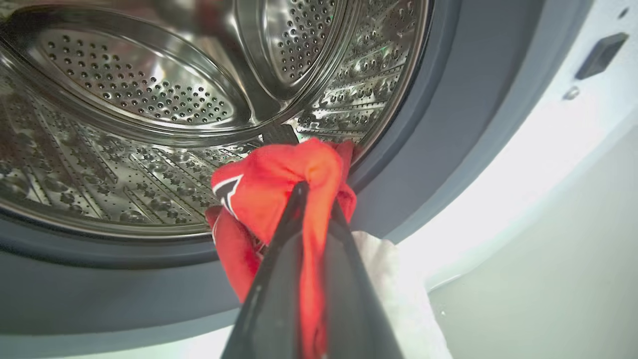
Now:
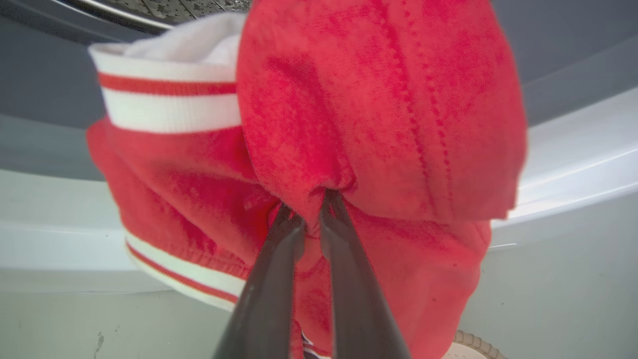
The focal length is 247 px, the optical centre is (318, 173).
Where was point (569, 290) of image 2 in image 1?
[513, 290]
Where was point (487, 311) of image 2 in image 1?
[457, 328]
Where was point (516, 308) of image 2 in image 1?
[477, 318]
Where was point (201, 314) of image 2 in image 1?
out of view
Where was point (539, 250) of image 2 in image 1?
[481, 264]
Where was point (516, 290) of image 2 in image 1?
[473, 303]
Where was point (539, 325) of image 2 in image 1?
[499, 327]
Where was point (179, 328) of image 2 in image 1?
out of view
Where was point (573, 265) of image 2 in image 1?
[510, 268]
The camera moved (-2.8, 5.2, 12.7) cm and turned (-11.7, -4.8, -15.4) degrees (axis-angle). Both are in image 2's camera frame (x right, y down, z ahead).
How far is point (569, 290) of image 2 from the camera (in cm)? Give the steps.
Same point in image 1: (513, 290)
Lens distortion: too large to triangulate
Depth by eye ≈ 36.5 cm
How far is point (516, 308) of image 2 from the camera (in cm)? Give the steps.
Same point in image 1: (477, 318)
Lens distortion: too large to triangulate
Depth by eye ≈ 35.7 cm
